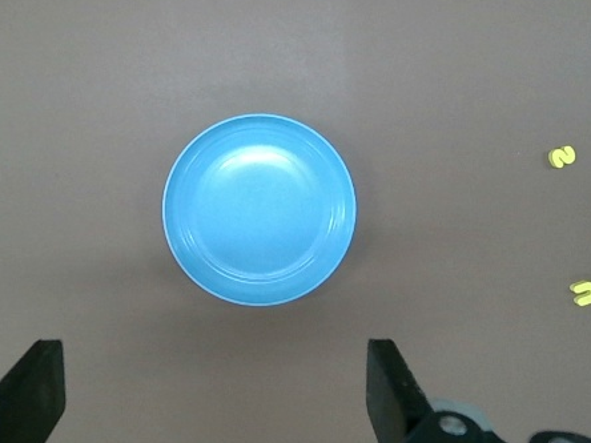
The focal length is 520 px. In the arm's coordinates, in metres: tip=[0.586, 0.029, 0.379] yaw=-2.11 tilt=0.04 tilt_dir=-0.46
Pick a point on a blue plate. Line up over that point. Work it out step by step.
Blue plate: at (258, 200)
Going straight down, the gripper lands at: (241, 198)
Offset right in the image ≈ 0.018 m
Offset up in the image ≈ -0.002 m
Image right, in the arm's axes = (cos(yaw), sin(yaw)) = (cos(-2.11), sin(-2.11)) = (-0.513, -0.858)
Image up, in the arm's axes = (-sin(yaw), cos(yaw)) = (0.858, -0.513)
Move = offset right * image right + offset up * image up = 0.018 * (-0.513, -0.858) + (-0.002) * (0.858, -0.513) = (-0.011, -0.014) m
Target = tip + move = (0.586, 0.029) + (-0.011, -0.014) = (0.575, 0.015) m
Length of the move = sqrt((-0.011)^2 + (-0.014)^2) = 0.018 m
Lined up already (within 0.02 m)? 0.018 < 0.02, so yes
